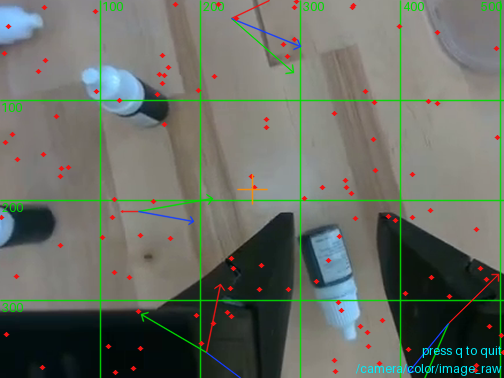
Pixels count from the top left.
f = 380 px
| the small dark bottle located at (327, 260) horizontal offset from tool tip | 0.1 inches to the left. |
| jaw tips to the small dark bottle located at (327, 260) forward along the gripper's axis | 1.4 inches. |
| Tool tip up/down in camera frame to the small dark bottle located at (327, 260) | Down. |
